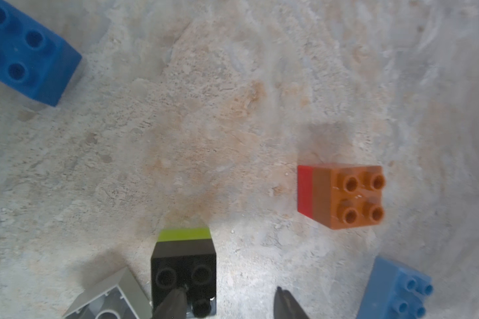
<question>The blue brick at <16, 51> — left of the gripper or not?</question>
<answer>yep</answer>
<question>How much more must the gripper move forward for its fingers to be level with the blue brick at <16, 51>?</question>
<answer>5.0 cm</answer>
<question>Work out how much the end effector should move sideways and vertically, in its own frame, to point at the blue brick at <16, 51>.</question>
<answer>left 9.6 cm, up 8.9 cm</answer>
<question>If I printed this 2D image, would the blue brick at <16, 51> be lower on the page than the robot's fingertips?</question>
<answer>nope</answer>
